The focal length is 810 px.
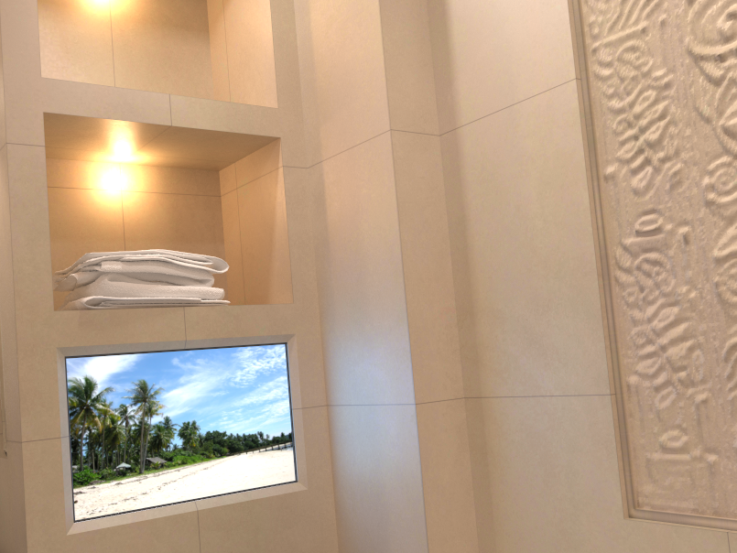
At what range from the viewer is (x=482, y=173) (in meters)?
1.88

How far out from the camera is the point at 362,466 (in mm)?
2009

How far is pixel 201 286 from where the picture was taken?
6.63ft

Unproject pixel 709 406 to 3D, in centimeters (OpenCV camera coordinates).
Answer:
(61, 23, 145)

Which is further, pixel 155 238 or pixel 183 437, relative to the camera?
pixel 155 238

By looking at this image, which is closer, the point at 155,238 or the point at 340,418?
the point at 340,418

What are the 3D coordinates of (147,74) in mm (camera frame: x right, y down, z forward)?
(-641, -586, 2375)

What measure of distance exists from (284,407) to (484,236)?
682 mm

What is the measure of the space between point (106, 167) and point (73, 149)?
6.1 inches

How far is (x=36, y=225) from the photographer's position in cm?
177

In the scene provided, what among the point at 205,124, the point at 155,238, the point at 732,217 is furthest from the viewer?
the point at 155,238

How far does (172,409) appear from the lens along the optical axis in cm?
191

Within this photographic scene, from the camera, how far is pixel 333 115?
2101 mm

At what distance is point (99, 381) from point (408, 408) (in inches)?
27.6

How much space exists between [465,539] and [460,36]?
46.4 inches

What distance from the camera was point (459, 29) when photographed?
6.35 feet

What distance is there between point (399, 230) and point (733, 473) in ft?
2.84

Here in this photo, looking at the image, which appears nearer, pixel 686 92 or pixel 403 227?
pixel 686 92

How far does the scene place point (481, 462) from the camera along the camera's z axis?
1.88 metres

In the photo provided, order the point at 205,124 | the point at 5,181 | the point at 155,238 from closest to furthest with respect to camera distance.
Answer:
the point at 5,181 < the point at 205,124 < the point at 155,238

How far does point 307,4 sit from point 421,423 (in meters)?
1.16

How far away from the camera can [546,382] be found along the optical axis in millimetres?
1721

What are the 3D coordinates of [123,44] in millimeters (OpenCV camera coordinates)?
(-703, -665, 2345)
